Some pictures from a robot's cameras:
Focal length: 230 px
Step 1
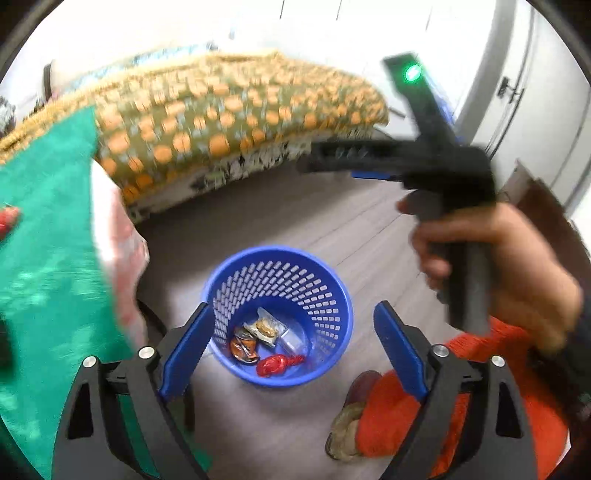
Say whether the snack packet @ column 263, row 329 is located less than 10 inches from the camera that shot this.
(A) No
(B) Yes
A
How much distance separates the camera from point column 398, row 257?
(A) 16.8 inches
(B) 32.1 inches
B
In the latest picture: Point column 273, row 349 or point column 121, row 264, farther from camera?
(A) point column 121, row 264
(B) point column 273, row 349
B
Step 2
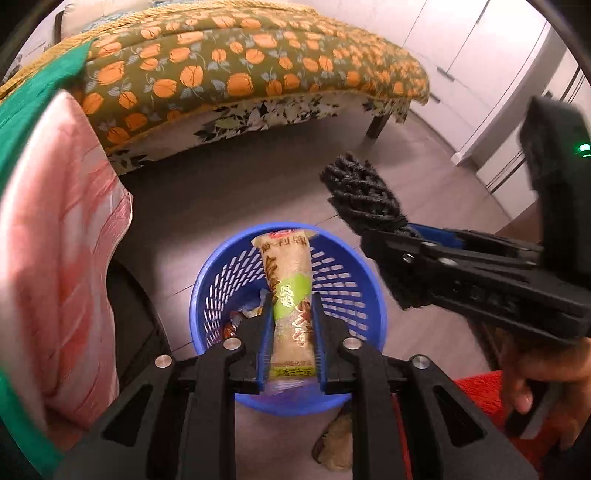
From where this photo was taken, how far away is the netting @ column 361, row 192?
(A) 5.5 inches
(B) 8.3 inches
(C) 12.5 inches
A
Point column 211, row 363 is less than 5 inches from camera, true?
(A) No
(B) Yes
B
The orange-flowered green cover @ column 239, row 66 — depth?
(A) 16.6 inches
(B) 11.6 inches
B
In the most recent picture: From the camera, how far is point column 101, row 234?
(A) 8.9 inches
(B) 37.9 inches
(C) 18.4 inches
A
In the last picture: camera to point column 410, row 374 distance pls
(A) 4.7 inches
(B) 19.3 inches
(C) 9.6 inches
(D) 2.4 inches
D
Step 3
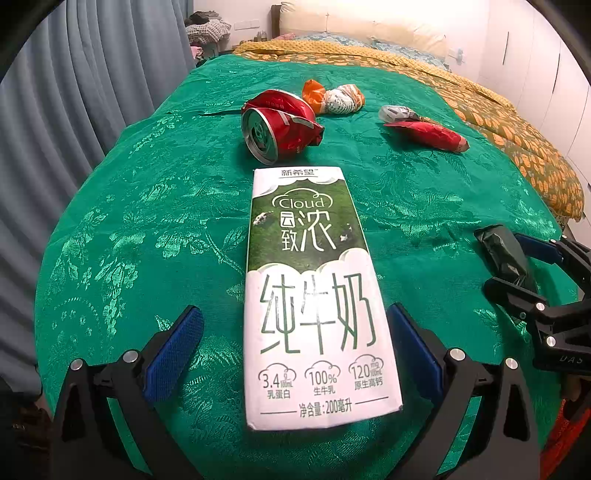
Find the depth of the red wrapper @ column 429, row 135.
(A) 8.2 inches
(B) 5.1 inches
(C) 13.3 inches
A
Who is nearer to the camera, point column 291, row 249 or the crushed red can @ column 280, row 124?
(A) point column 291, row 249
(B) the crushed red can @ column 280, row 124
A
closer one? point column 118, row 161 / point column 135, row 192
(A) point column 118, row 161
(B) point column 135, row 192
B
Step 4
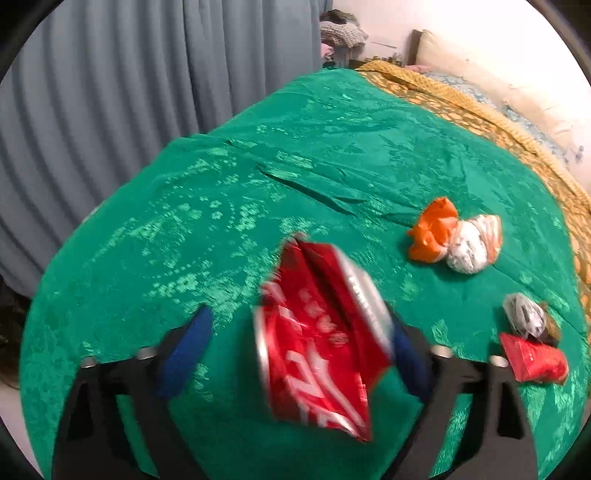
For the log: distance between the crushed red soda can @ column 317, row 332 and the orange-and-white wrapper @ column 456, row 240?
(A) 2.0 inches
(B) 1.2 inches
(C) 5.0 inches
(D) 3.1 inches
C
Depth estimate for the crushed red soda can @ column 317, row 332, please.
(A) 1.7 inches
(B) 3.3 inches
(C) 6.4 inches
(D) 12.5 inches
B
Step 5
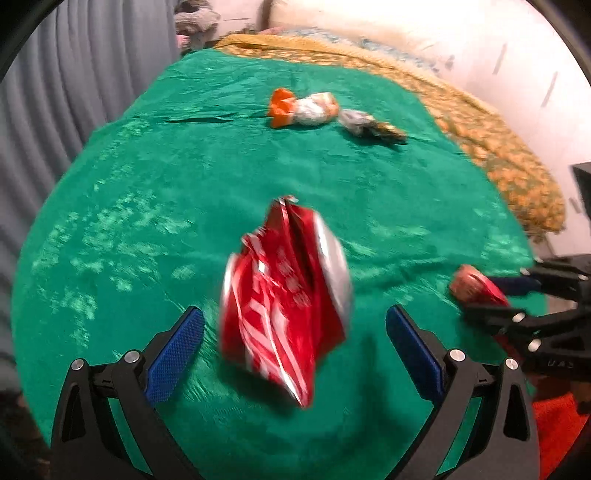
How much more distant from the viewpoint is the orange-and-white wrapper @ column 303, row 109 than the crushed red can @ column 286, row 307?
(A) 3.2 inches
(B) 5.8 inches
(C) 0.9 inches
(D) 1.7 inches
B
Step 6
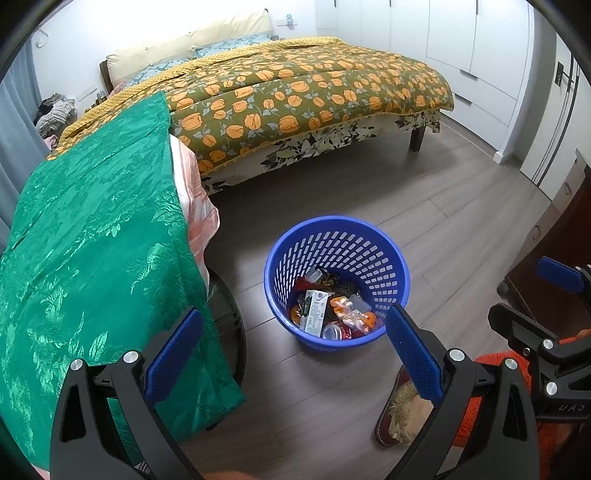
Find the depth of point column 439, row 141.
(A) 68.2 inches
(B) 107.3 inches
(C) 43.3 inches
C
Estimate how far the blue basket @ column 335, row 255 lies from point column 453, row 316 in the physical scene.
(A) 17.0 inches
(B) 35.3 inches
A
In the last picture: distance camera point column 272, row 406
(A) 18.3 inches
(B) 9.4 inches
A
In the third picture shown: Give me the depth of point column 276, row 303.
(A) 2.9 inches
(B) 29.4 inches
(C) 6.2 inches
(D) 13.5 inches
A
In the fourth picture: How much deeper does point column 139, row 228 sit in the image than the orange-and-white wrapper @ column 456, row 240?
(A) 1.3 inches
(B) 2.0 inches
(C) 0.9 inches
A
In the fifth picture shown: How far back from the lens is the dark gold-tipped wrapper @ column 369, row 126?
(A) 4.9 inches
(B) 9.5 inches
B
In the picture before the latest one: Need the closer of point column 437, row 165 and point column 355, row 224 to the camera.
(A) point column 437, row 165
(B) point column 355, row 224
B
